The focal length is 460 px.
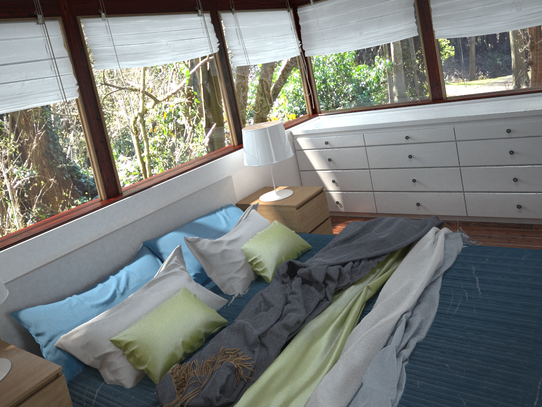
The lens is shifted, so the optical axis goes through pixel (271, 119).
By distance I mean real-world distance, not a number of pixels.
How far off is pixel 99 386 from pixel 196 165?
5.52ft

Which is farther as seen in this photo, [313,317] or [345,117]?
[345,117]

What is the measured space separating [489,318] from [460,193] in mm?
1824

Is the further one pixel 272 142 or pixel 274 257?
pixel 272 142

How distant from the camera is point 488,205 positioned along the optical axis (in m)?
3.61

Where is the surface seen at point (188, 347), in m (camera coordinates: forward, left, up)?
(2.15, 0.38, -1.06)

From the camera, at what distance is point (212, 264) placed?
2.80 metres

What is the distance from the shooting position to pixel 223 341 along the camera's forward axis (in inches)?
81.3

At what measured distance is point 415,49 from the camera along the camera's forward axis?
4.39 m

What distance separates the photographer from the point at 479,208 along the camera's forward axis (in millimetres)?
3657

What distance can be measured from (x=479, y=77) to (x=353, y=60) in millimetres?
1232

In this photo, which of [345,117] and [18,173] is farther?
[345,117]

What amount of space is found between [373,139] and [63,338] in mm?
2789

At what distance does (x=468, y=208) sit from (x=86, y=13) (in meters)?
3.20

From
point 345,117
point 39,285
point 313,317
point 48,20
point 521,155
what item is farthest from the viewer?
point 345,117

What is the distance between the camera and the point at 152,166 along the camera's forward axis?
334 cm

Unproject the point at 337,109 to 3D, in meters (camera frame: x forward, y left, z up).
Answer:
(5.01, -0.73, 0.11)

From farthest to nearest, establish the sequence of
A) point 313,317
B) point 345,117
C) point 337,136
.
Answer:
point 345,117
point 337,136
point 313,317

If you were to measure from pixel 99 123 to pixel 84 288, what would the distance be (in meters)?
1.01

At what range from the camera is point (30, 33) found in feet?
8.80

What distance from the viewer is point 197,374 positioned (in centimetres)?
192

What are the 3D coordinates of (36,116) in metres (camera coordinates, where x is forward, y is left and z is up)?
(2.70, 1.37, 0.02)

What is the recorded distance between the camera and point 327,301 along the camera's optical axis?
2.24 meters
